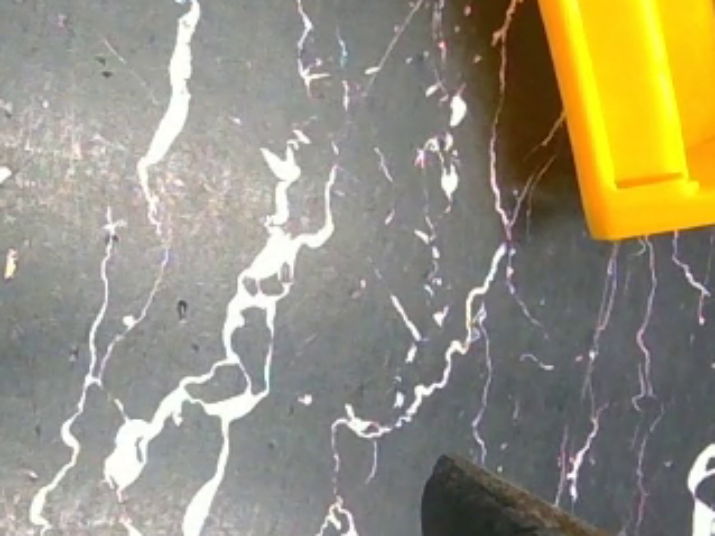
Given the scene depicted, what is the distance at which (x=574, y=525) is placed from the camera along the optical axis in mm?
114

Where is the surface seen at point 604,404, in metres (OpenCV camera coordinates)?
(0.081, 0.047, 0.351)

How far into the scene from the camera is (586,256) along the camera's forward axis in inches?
13.59

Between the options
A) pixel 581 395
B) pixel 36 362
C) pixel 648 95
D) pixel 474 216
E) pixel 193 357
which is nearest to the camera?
pixel 36 362

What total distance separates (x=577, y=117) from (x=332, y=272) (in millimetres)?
83

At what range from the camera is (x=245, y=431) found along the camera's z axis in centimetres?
28.6

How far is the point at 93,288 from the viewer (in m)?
0.262

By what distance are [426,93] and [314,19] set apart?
4.3 centimetres

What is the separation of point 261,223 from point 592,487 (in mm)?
152

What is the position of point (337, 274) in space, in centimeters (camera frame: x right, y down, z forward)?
(-0.7, 0.2, 30.0)

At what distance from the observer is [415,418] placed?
314 millimetres

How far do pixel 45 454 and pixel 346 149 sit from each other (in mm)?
127

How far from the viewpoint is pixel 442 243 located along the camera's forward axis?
31.8 cm

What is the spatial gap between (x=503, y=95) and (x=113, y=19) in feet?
0.421

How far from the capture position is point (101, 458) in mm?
264

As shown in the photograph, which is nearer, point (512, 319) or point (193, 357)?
point (193, 357)

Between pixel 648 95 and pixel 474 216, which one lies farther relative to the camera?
pixel 474 216

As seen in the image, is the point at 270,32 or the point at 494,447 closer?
the point at 270,32

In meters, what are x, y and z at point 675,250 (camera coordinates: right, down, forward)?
(0.106, -0.005, 0.364)

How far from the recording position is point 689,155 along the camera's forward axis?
349 millimetres

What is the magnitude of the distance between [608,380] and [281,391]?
122mm

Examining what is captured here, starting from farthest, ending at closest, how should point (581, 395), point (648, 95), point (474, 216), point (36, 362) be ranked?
point (581, 395) → point (474, 216) → point (648, 95) → point (36, 362)

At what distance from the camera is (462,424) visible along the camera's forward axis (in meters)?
0.323
